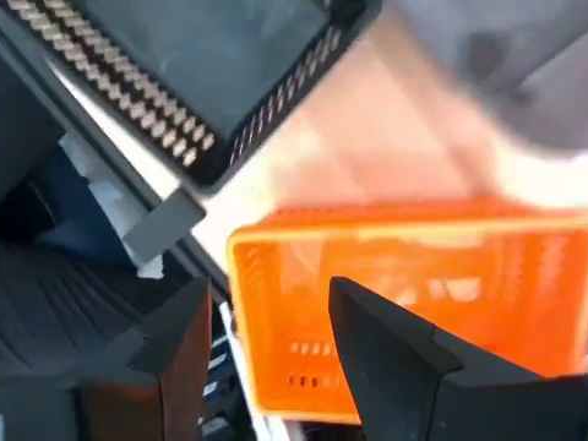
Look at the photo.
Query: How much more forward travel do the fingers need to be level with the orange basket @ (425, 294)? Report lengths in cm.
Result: Roughly 11.2 cm.
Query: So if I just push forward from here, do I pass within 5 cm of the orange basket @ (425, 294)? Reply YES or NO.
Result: NO
